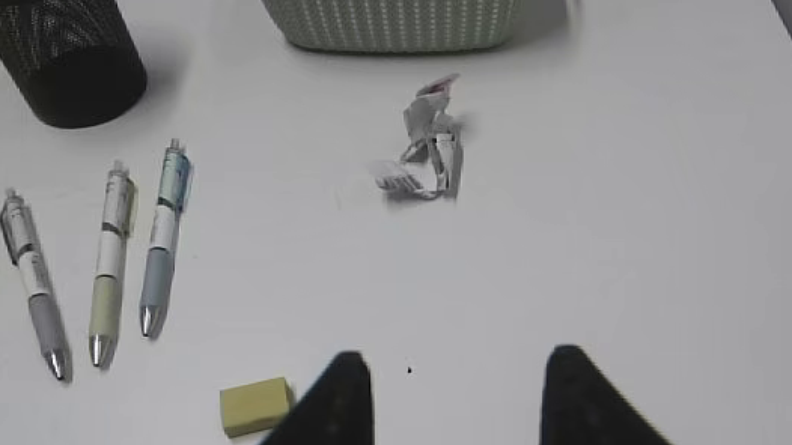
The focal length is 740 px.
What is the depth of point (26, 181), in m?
0.46
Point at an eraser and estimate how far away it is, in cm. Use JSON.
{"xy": [256, 406], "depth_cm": 35.3}
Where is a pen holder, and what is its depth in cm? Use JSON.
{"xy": [54, 27], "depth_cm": 43.7}
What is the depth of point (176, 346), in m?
0.39
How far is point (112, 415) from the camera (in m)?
0.36
